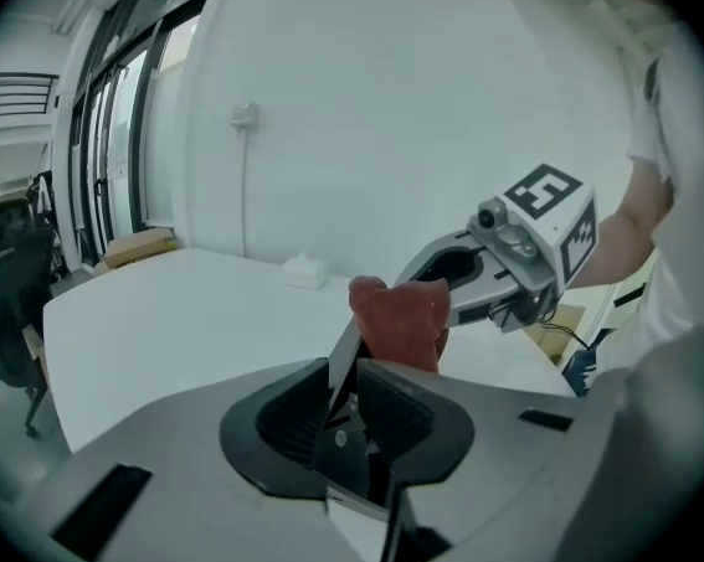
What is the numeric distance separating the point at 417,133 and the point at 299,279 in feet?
1.710

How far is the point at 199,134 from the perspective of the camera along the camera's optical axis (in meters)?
0.465

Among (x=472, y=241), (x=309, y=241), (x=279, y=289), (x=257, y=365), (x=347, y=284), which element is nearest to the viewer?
(x=472, y=241)

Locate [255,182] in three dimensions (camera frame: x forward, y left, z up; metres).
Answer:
(0.538, 0.325, 0.331)

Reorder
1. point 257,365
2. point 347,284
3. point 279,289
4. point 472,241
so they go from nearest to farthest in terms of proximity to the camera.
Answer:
1. point 472,241
2. point 257,365
3. point 279,289
4. point 347,284

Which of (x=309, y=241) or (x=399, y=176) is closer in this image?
(x=399, y=176)

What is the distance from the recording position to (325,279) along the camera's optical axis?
497mm

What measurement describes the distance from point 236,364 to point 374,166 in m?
0.563

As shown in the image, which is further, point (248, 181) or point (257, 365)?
point (248, 181)

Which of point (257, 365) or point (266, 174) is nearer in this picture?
point (257, 365)

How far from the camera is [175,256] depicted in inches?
21.04

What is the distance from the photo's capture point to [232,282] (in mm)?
431

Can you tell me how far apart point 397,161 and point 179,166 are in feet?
2.729

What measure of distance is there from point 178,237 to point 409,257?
95.0 centimetres

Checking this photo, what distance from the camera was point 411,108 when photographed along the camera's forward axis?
1.329 ft

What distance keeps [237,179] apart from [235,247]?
0.256m

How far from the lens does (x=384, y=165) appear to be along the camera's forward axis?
1.573 feet

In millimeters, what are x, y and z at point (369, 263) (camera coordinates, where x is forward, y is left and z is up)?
(594, -56, 55)

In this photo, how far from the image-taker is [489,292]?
0.410 feet

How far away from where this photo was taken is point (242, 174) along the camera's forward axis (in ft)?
1.735

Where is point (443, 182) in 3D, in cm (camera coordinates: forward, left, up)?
(47.4, -26.8, 27.8)

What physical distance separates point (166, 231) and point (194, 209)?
19.1cm

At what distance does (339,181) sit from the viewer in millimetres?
512
